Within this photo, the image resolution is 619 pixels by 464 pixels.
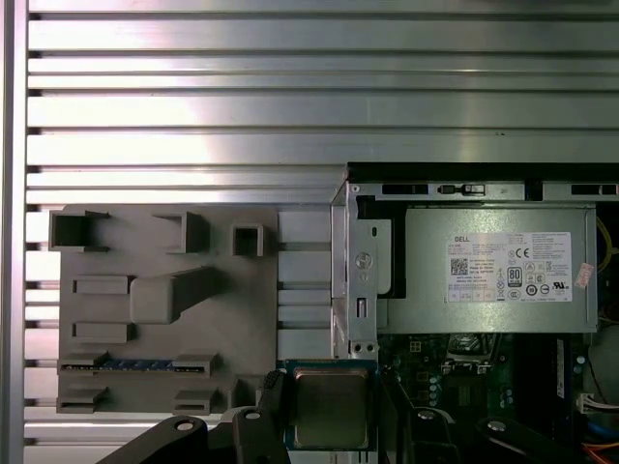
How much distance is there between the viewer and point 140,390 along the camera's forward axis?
0.380 meters

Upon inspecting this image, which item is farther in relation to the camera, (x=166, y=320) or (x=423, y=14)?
(x=423, y=14)

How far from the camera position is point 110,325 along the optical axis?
1.219 feet

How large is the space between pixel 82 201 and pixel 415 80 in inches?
14.39

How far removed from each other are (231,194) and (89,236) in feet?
0.491

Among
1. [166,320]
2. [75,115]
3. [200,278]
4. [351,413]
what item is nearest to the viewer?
[351,413]

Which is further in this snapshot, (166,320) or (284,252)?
(284,252)

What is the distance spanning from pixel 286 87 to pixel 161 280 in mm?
246

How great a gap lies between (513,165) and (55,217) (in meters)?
0.373

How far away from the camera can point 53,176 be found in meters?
0.392

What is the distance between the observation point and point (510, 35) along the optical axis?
394 millimetres

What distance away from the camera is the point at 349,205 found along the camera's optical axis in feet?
0.726

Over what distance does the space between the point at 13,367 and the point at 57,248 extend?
0.151m

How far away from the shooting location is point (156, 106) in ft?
1.288

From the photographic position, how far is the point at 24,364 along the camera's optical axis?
0.389 meters

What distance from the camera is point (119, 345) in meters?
0.381

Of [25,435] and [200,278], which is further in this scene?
[25,435]

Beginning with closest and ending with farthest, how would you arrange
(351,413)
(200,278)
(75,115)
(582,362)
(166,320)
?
(351,413)
(166,320)
(200,278)
(582,362)
(75,115)

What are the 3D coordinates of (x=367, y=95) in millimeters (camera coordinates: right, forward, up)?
(59, 393, 146)

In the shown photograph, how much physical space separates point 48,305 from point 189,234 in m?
0.178

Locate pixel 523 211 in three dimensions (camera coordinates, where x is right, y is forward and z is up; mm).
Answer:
(130, 231, 16)

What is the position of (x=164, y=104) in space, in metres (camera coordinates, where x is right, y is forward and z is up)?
(-0.150, 0.393, 0.136)

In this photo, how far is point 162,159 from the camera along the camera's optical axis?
0.392m
